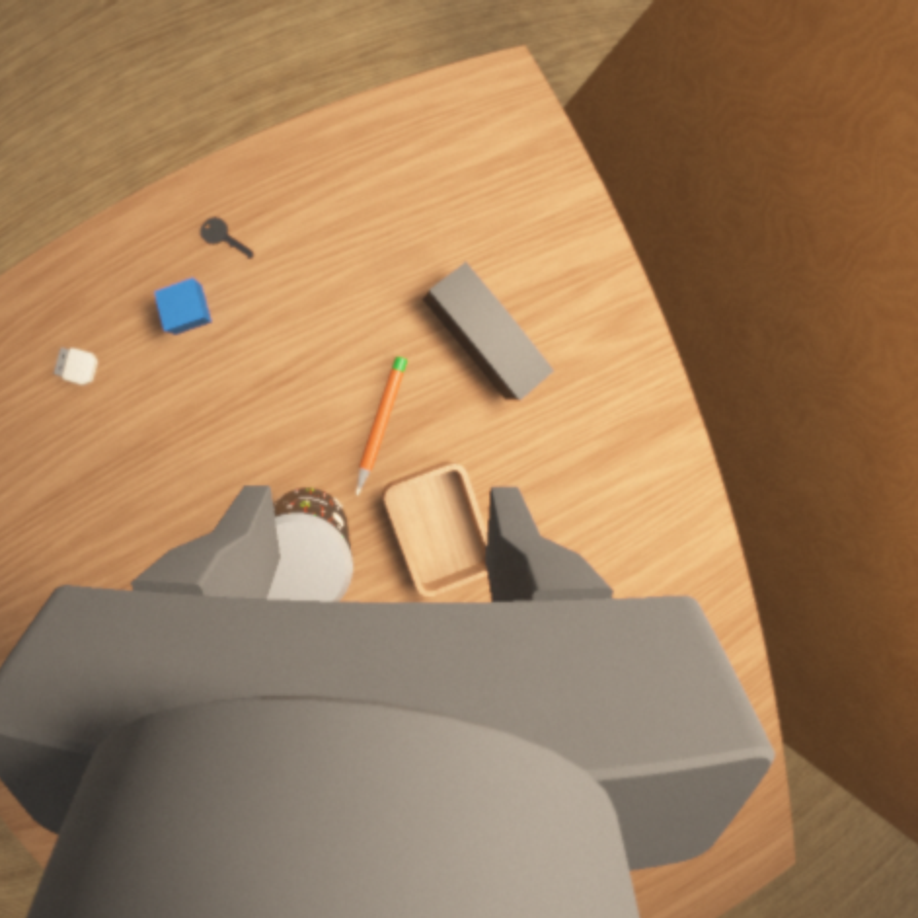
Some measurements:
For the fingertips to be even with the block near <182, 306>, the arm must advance 28.9 cm.
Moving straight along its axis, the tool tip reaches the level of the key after 34.2 cm.
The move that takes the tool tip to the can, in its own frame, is 5.5 cm left, 12.1 cm down and 16.1 cm forward.
